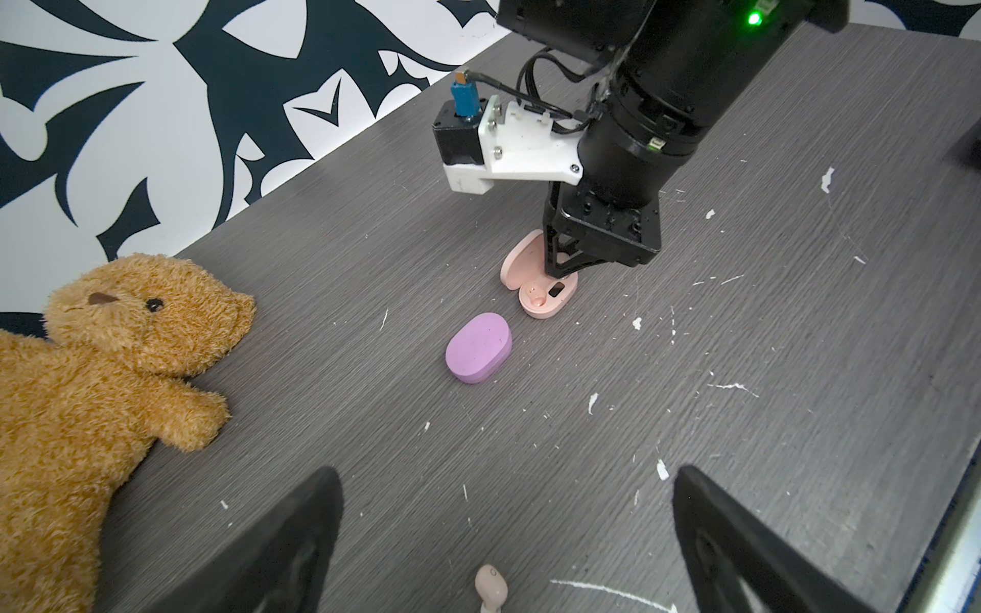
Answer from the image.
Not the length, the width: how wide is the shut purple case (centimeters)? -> approximately 5.9 cm
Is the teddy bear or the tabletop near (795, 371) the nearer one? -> the tabletop
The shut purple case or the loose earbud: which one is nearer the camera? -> the loose earbud
